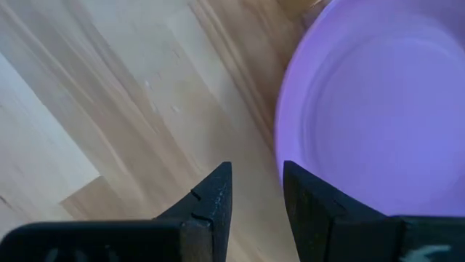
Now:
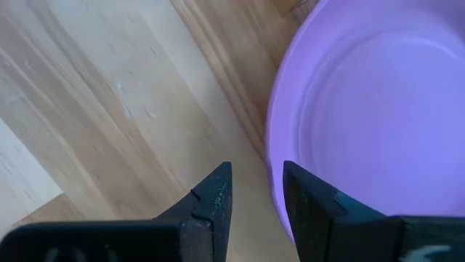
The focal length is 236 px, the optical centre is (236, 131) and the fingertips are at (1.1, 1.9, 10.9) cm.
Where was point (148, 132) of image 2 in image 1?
[172, 124]
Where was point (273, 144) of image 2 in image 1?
[281, 136]
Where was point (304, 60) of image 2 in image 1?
[309, 60]
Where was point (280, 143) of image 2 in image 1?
[287, 135]
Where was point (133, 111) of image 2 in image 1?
[158, 106]
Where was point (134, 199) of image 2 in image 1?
[160, 182]
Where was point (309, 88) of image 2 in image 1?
[314, 86]
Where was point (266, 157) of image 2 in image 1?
[275, 148]
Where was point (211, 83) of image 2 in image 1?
[227, 81]
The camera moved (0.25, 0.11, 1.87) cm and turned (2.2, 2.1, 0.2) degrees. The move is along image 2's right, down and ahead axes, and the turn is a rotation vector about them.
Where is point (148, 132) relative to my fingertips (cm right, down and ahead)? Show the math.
In image 1: (172, 124)
Lens distortion: small
Without the rotation = (172, 124) rotated by (-2.2, -2.1, -0.2) degrees = (163, 133)
Disparity in x = 163 - 148 = 15 px
Pixels from centre = 163 - 236 = -73 px
Depth = (focal length × move right - pixels from centre × move ahead) / disparity = (236 × 0.25 - (-73) × 1.87) / 15 = (59 - (-136.51)) / 15 = 195.51 / 15 = 13.0 cm
Right of the camera = (x - centre x) × depth / focal length = (148 - 236) × 13.0 / 236 = -4.8 cm
Down from the camera = (y - centre y) × depth / focal length = (132 - 131) × 13.0 / 236 = 0.1 cm
From the fingertips = (right, down, depth) - fingertips = (-4.8, 0.1, 13.0) - (1.1, 1.9, 10.9) = (-5.9, -1.8, 2.1) cm
Between the fingers? no
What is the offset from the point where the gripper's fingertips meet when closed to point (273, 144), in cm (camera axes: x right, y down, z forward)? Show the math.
In image 1: (281, 136)
Lens distortion: small
Without the rotation = (281, 136) rotated by (-2.2, -2.1, -0.2) degrees = (272, 145)
Disparity in x = 272 - 273 = -1 px, too small to triangulate
Depth ≈ 12.9 cm
Right of the camera = (x - centre x) × depth / focal length = (273 - 236) × 12.9 / 236 = 2.0 cm
Down from the camera = (y - centre y) × depth / focal length = (144 - 131) × 12.9 / 236 = 0.7 cm
From the fingertips = (right, down, depth) - fingertips = (2.0, 0.7, 12.9) - (1.1, 1.9, 10.9) = (0.9, -1.2, 2.0) cm
Between the fingers? no
